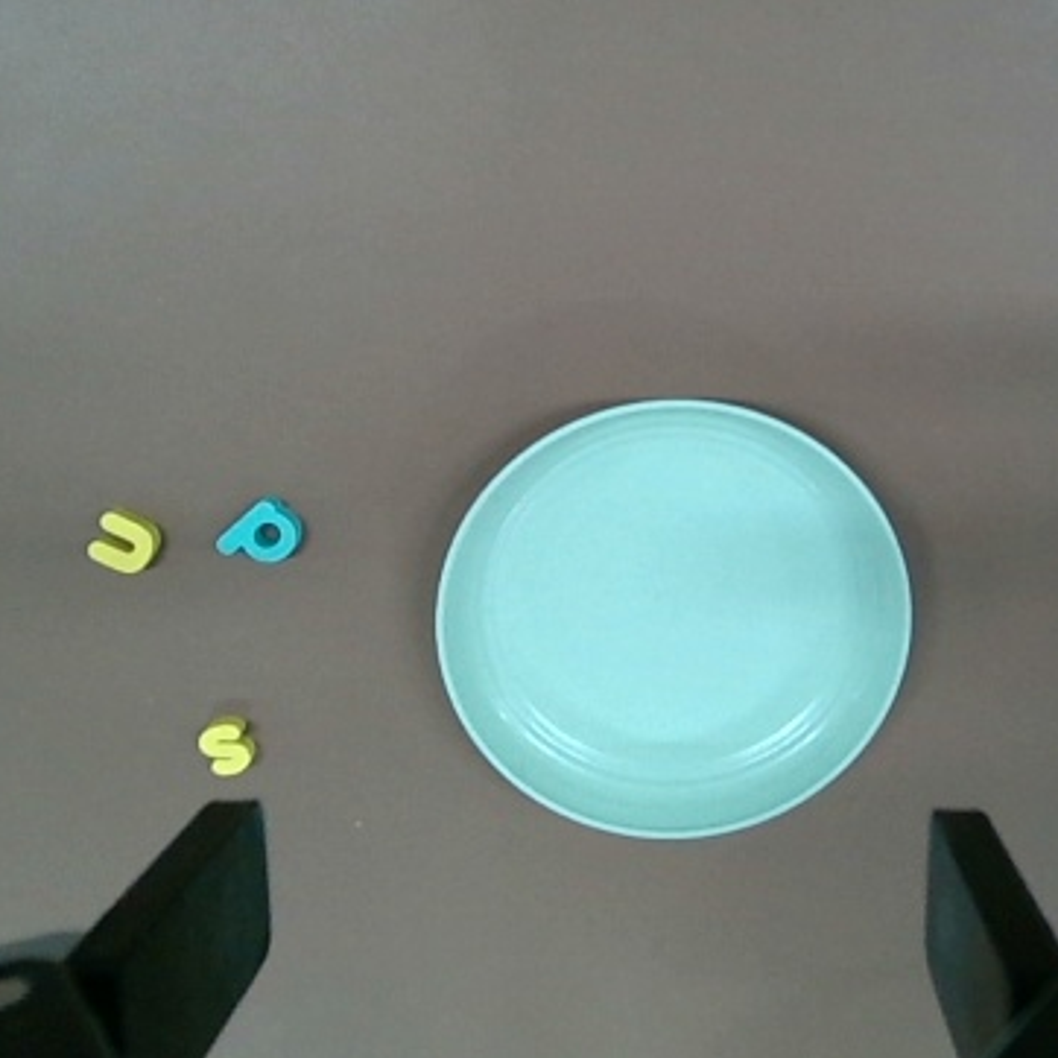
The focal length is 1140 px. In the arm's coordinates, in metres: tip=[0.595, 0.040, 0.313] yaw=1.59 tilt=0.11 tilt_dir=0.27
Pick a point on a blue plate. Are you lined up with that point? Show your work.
Blue plate: pixel (670, 609)
Where the gripper would land: (626, 408)
Error right in the picture ≈ 0.017 m
Error up in the picture ≈ -0.093 m
Picture right, in the arm's axes = (cos(yaw), sin(yaw)) = (cos(1.59), sin(1.59)) = (-0.019, 1.000)
Picture up, in the arm's axes = (-sin(yaw), cos(yaw)) = (-1.000, -0.019)
Move = error right · picture right + error up · picture up = 0.017 · (-0.019, 1.000) + (-0.093) · (-1.000, -0.019) = (0.093, 0.019) m
Goal = tip + move = (0.595, 0.040) + (0.093, 0.019) = (0.688, 0.059) m
Distance to move = √(0.093² + 0.019²) = 0.095 m
Lined up (within 0.02 m)? 0.095 ≥ 0.02, so no
